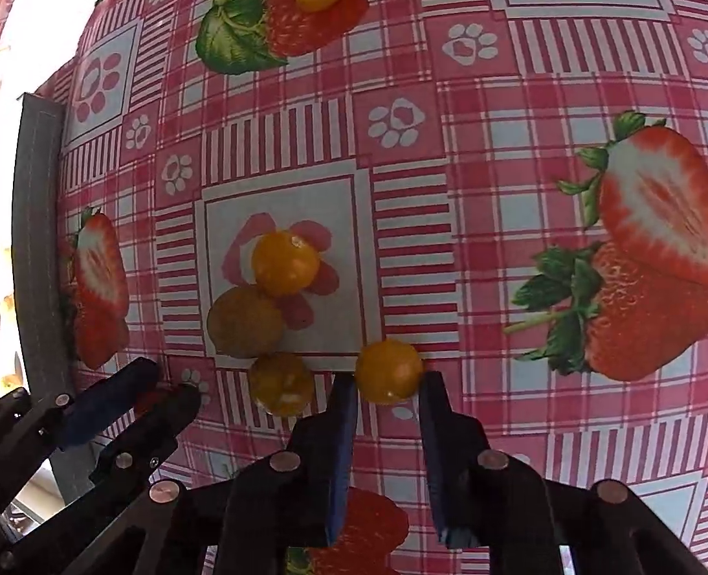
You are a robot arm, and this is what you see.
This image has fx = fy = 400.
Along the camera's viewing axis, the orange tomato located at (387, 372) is 0.116m out.
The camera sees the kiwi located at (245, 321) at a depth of 0.127m.
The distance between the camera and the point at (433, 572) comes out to 0.131m.
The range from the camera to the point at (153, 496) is 0.067m.
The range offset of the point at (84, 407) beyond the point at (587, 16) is 0.032m.
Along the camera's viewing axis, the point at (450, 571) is 0.128m out.
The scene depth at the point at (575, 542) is 0.059m.
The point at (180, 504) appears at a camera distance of 0.067m.
